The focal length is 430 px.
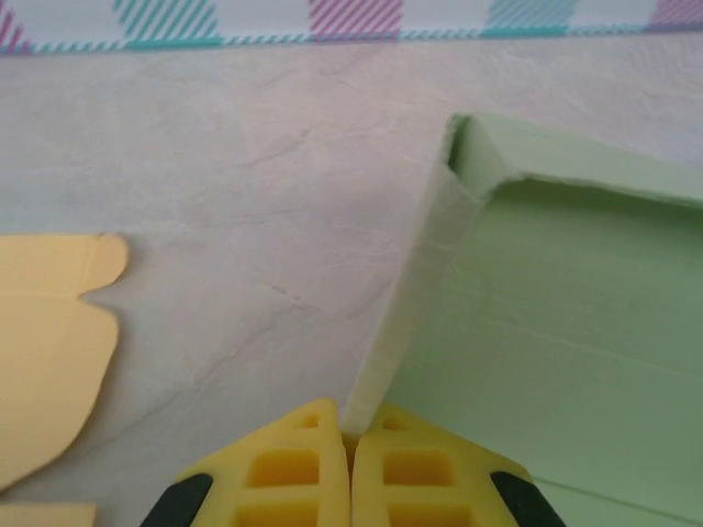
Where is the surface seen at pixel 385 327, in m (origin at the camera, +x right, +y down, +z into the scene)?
(0.006, 0.009, 0.065)

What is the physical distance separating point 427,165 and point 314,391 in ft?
0.58

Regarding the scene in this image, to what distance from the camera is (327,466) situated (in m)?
0.07

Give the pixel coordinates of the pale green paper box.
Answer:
(549,329)

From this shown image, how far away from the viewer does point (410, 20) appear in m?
0.41

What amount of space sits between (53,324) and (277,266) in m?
0.12

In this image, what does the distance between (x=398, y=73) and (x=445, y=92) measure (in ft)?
0.15

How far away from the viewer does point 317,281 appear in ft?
0.82

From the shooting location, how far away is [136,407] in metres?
0.21

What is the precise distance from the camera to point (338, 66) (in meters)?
0.37

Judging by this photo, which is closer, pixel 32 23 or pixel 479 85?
pixel 479 85

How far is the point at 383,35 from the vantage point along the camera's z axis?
0.42m

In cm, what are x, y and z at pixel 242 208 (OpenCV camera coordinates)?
(-6.7, -3.7, 28.0)

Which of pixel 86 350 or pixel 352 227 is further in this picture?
pixel 352 227

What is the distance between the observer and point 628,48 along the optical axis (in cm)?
39.7

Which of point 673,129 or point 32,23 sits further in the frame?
point 32,23

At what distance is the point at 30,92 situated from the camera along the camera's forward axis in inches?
13.51

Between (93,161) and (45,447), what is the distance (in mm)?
193
